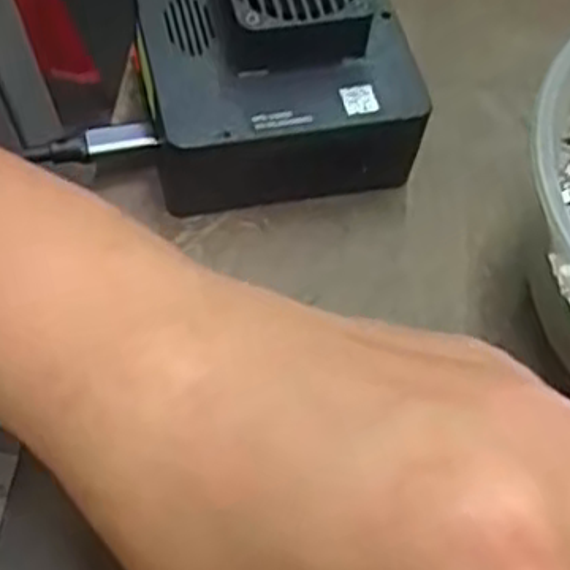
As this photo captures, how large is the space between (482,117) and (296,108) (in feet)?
0.260

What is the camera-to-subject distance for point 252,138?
0.887 ft

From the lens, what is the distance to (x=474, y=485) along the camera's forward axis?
0.141 m

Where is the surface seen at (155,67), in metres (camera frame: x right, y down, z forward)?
(-0.038, -0.063, 0.283)

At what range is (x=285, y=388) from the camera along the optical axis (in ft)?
0.500

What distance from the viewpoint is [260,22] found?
27.4 centimetres

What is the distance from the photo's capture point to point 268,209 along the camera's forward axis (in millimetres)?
298

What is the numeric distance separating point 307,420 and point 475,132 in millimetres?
198

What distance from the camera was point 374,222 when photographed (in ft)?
0.981

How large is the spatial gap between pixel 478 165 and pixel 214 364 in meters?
0.183

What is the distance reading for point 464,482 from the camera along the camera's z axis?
0.462ft

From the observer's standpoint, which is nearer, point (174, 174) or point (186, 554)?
point (186, 554)

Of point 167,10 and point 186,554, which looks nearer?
point 186,554

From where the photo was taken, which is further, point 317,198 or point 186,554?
point 317,198

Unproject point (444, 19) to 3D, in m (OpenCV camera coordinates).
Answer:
(0.055, -0.092, 0.345)

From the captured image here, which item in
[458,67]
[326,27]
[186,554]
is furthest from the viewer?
[458,67]

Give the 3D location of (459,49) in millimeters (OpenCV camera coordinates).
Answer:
(60, -80, 340)

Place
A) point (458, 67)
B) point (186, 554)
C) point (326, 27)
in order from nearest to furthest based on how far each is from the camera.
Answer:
point (186, 554)
point (326, 27)
point (458, 67)

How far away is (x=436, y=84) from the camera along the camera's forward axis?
330 mm

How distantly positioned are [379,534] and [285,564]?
0.016 m

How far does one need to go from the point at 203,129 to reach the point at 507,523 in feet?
0.541

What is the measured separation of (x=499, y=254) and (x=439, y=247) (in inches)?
0.72

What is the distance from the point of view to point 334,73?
28.5 cm
